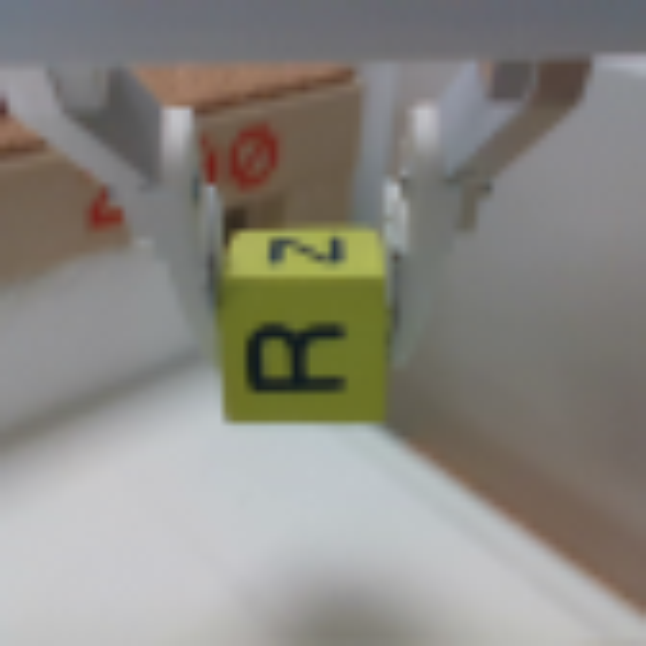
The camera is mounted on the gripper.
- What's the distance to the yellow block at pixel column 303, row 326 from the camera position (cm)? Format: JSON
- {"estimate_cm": 19.2}
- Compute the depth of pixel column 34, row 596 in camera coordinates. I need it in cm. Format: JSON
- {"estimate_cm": 23.2}
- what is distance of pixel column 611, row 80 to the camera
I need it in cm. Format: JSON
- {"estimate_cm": 23.9}
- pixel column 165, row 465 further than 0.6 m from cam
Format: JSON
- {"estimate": false}
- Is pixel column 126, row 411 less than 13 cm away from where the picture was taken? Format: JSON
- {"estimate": false}
